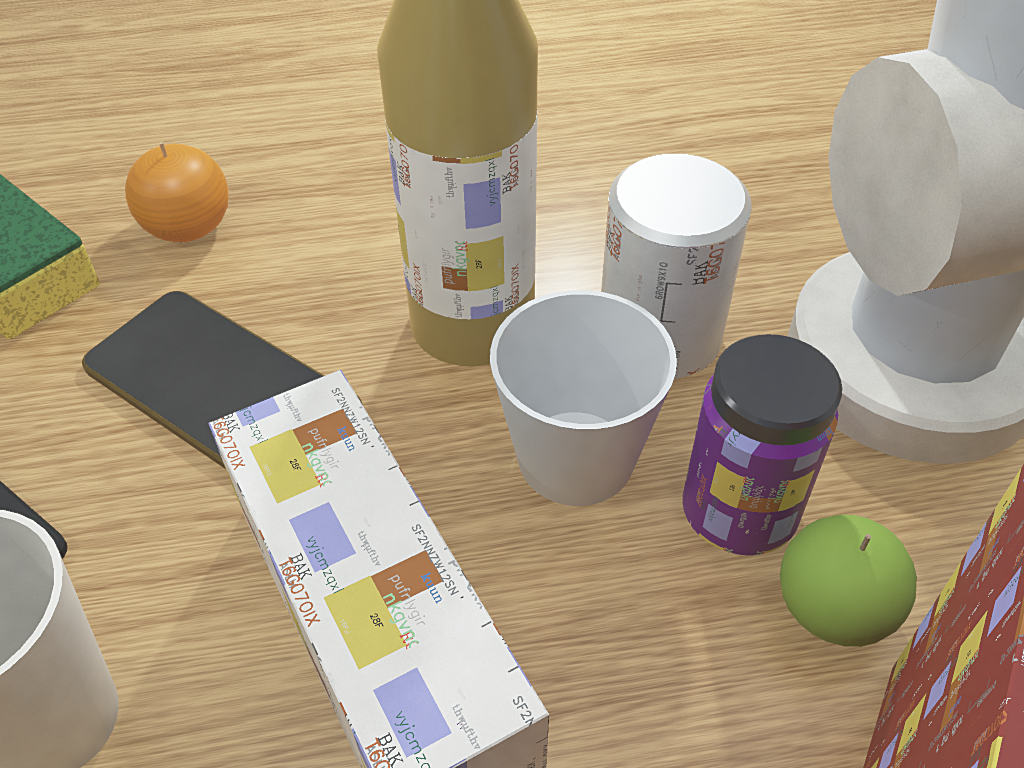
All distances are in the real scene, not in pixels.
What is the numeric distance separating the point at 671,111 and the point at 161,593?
496 millimetres

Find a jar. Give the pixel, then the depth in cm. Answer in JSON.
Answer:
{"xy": [760, 442], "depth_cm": 44.3}

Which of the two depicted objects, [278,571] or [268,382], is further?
[268,382]

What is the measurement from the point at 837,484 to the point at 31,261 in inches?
18.81

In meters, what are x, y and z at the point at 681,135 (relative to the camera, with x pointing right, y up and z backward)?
(0.124, 0.181, -0.738)

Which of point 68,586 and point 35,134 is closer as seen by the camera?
point 68,586

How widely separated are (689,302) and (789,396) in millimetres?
110

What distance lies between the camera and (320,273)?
0.65 m

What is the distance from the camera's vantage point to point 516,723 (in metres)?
0.38

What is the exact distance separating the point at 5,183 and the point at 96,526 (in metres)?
0.26

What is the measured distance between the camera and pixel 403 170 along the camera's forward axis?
1.648 ft

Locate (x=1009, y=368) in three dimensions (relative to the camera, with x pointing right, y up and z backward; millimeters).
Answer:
(268, 8, -545)

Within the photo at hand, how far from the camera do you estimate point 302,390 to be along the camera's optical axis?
48.3 cm

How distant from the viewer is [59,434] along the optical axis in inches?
22.25

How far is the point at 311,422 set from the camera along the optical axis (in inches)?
18.52

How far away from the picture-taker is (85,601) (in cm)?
49.8

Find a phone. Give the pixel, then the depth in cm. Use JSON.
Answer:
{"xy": [192, 367], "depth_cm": 58.6}

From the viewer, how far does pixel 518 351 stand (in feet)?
1.70

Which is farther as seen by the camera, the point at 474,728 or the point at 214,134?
the point at 214,134
